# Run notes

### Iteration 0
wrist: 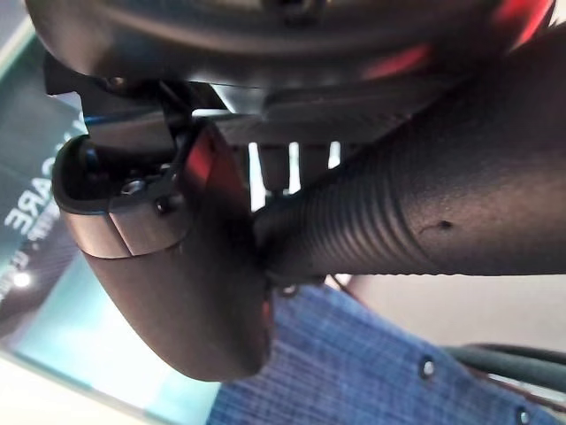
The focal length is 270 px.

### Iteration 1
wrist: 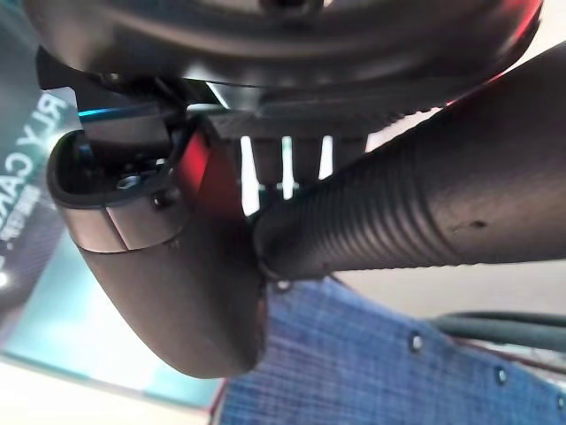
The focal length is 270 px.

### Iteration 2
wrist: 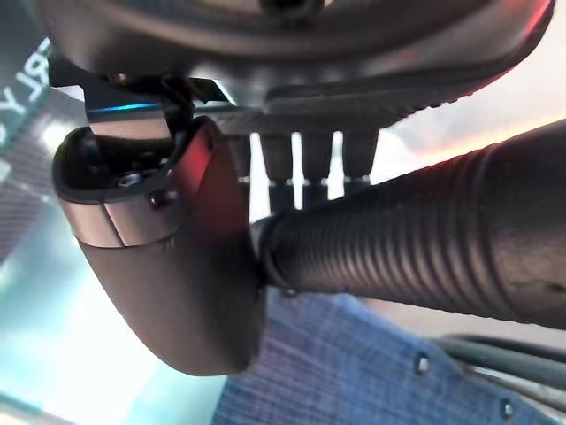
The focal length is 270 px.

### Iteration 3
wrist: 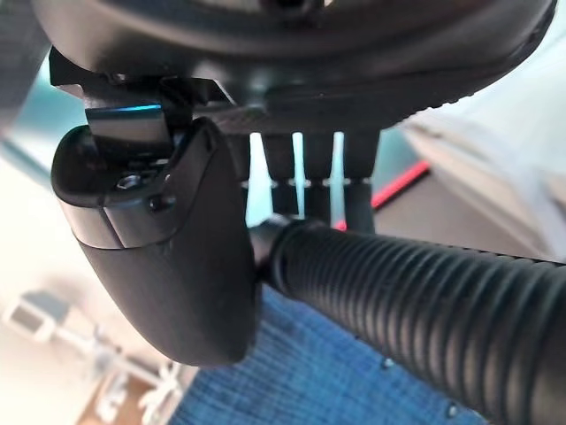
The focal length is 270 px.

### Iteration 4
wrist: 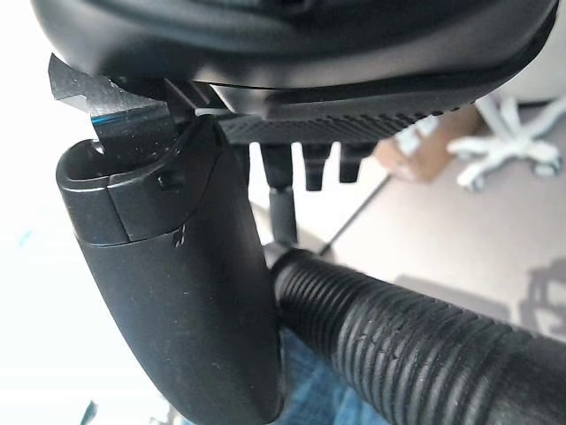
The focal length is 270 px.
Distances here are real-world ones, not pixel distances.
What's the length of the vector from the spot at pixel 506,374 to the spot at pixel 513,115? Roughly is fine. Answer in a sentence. The distance of the spot at pixel 506,374 from the spot at pixel 513,115 is about 1152 mm.
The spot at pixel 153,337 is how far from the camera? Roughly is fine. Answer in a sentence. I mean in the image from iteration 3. Looking through the camera, the spot at pixel 153,337 is about 71 mm away.
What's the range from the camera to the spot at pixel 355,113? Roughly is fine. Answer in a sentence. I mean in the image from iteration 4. Relative to the camera, the spot at pixel 355,113 sits at a depth of 71 mm.
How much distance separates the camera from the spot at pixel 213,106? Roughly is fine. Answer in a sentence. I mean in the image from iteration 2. Along the camera's viewing axis, the spot at pixel 213,106 is 71 mm out.
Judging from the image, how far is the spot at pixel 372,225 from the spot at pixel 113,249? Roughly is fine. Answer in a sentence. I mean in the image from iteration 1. The distance separating the spot at pixel 372,225 and the spot at pixel 113,249 is roughly 59 mm.
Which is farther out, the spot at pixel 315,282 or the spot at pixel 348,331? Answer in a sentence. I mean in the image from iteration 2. Seen from the camera, of the spot at pixel 315,282 and the spot at pixel 348,331 the further one is the spot at pixel 348,331.
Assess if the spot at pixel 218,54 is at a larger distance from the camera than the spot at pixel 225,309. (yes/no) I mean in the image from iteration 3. No
